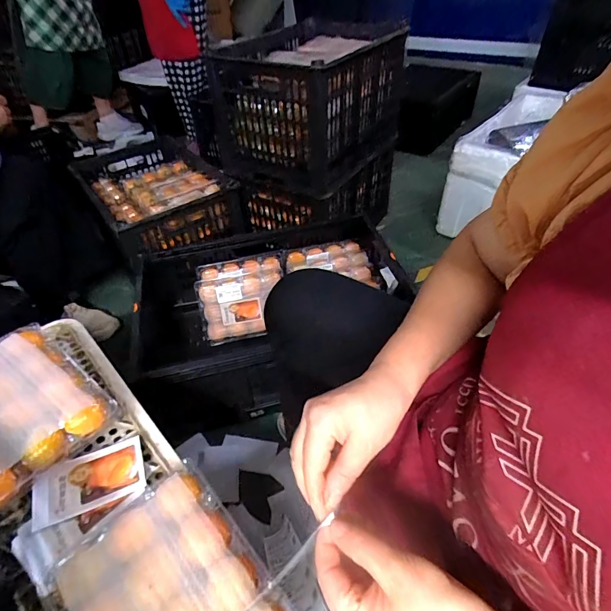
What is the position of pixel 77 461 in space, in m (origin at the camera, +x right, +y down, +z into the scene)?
(-0.277, 0.189, 0.470)

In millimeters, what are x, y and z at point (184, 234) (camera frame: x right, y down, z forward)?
(-322, -189, 1031)

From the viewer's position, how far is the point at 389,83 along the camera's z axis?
106.6 centimetres

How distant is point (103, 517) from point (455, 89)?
181.8cm

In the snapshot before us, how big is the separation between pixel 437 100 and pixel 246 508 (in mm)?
1562

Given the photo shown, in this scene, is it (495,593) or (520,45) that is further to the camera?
(520,45)

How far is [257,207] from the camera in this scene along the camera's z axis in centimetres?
111.2

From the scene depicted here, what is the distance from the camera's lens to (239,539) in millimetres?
400

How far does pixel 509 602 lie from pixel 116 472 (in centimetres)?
42.5

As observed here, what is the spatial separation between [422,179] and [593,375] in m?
1.55

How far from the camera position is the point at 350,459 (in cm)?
29.4

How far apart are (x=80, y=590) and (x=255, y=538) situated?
37.7cm

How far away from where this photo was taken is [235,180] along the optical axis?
1.05m

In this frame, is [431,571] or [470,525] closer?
[431,571]

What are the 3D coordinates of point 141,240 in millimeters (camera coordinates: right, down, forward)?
(-407, -163, 962)

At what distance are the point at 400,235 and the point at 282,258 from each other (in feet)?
1.59

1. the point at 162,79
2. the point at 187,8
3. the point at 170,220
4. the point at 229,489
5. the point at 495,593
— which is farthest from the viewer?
the point at 162,79

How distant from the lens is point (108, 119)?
1767 mm

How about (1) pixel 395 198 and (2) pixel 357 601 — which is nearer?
(2) pixel 357 601

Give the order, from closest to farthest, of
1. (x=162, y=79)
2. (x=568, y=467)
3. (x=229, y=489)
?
1. (x=568, y=467)
2. (x=229, y=489)
3. (x=162, y=79)

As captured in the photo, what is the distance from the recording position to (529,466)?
0.22 m

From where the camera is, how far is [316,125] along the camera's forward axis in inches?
36.26

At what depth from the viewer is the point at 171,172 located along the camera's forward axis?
112.3 cm
